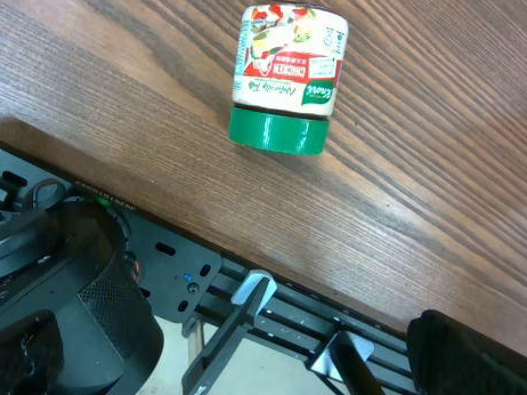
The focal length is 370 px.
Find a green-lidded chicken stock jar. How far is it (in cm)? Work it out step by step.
Position in the image: (293, 33)
Endpoints: (236, 69), (337, 84)
Size in pixels = √((337 - 236)² + (84 - 69)²) = 102 px
Physical size ≈ 6.2 cm
Depth = focal length · physical size / size in pixels = 370 · 6.2 / 102 = 22.5 cm
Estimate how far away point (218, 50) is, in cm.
26.4
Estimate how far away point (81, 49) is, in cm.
25.1
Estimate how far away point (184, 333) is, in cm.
29.6
